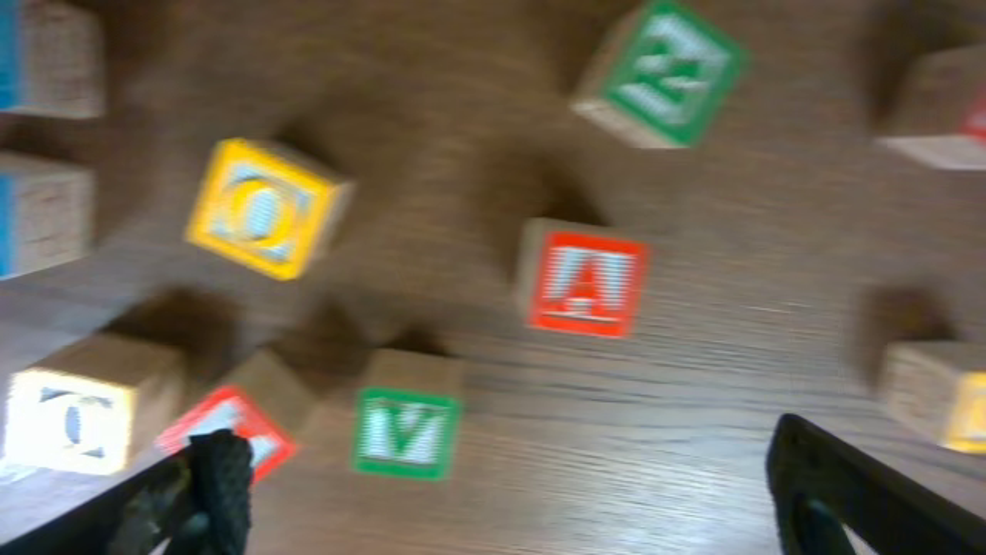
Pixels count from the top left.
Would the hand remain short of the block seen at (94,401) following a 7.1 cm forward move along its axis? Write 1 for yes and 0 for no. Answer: 0
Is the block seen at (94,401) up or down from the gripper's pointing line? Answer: down
